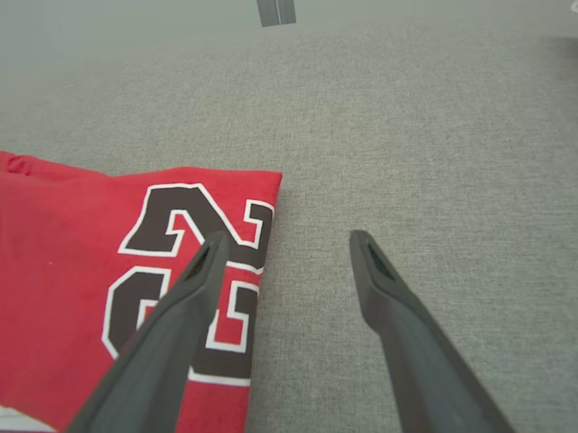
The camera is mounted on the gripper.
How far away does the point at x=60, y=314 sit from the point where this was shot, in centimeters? Somewhere near 14.4 cm.
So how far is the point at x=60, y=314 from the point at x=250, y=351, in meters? Best guess: 0.098 m.
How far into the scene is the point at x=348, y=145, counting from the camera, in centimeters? Around 21.2 cm.
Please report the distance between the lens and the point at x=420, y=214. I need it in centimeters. About 17.6 cm.
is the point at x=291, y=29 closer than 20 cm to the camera no
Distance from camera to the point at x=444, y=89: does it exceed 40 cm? no
